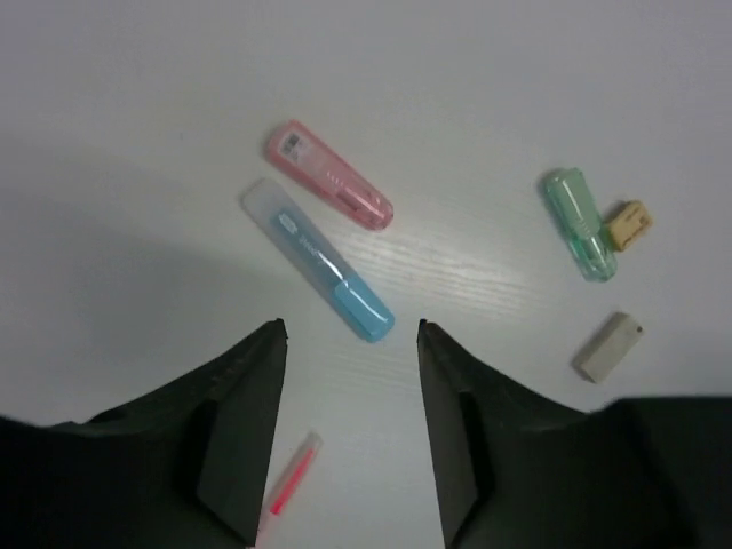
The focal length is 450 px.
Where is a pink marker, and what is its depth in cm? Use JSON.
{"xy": [295, 151], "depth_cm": 25.7}
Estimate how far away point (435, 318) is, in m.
0.297
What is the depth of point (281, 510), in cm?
28.5
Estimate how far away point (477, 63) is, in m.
0.288
